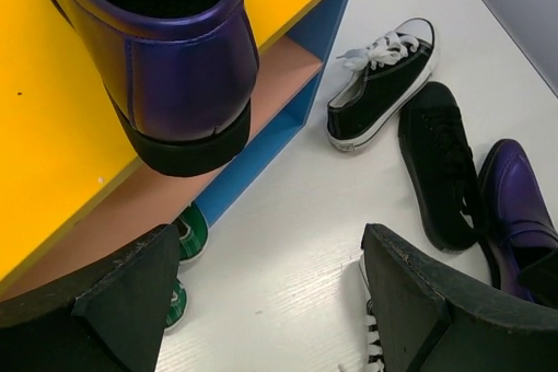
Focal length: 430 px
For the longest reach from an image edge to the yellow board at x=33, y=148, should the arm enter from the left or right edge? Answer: right
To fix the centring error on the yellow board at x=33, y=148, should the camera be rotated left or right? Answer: left
